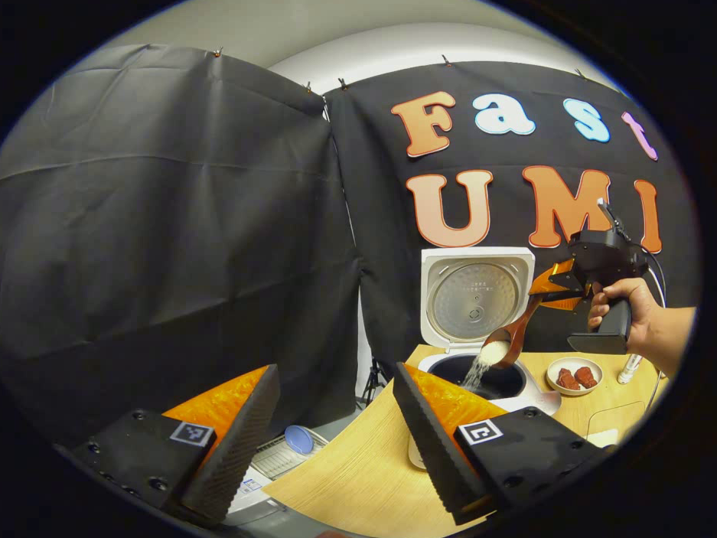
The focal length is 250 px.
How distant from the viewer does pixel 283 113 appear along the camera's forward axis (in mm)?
745

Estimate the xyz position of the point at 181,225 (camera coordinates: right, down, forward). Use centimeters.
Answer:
(-39.7, -11.5, 44.1)

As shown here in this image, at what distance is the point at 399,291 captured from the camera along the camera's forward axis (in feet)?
3.388

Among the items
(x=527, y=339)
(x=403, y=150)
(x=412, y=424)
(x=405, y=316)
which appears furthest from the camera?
(x=405, y=316)

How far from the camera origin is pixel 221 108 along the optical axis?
49.4 cm

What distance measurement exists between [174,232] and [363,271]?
2.590 ft

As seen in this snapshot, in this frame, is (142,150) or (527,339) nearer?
(142,150)

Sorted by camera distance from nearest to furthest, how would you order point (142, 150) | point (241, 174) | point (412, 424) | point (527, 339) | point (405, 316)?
1. point (412, 424)
2. point (142, 150)
3. point (241, 174)
4. point (527, 339)
5. point (405, 316)

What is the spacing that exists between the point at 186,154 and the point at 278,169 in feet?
1.071

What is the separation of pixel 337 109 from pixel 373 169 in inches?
18.00

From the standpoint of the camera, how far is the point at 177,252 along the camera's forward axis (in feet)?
1.430

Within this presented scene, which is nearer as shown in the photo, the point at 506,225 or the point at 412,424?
the point at 412,424

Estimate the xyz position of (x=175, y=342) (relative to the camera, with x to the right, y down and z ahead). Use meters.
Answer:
(-0.414, 0.194, 0.423)

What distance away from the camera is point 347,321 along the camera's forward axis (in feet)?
3.402

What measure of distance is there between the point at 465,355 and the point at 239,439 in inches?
20.31

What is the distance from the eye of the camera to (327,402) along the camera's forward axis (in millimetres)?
1017

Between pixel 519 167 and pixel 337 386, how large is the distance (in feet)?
4.223

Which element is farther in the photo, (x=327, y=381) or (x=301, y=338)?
(x=327, y=381)

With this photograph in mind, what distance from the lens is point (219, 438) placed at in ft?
0.189

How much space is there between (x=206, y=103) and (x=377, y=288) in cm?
103.2

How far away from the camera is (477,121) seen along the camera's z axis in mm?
678

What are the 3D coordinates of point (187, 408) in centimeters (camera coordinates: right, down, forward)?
(-7.5, 7.3, 7.3)

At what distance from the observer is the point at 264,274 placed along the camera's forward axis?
65.6cm
